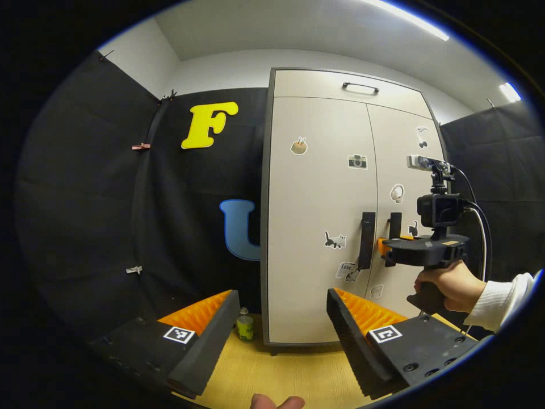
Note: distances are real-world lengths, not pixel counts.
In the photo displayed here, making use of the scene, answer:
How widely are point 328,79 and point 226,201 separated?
67.5 cm

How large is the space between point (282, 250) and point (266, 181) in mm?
181

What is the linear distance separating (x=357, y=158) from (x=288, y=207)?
0.209m

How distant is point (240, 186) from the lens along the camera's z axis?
0.790 metres

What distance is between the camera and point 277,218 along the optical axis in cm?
40.0

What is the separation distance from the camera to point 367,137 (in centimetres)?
38.0

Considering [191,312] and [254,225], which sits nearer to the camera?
[191,312]

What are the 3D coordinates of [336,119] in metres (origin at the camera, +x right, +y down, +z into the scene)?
(0.159, -0.246, 0.390)

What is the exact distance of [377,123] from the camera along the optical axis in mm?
377

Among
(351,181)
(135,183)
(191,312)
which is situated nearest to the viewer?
(191,312)

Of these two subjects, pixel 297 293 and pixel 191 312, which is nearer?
pixel 191 312

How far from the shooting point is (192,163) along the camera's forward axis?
79.1cm

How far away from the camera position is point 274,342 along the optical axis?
400 mm

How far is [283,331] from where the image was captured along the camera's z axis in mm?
396

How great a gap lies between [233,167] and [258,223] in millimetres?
304

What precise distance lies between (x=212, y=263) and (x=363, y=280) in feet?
2.223

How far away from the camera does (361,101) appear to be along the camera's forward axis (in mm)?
384

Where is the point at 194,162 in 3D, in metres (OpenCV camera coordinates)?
(-0.374, -0.226, 0.792)

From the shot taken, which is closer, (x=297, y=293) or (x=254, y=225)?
(x=297, y=293)

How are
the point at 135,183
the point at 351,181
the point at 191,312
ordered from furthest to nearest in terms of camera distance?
1. the point at 135,183
2. the point at 351,181
3. the point at 191,312

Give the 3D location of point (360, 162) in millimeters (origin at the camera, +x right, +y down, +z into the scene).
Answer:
(205, -114, 382)

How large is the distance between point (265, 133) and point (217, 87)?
0.763m

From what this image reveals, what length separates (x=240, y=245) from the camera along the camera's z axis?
0.795 meters
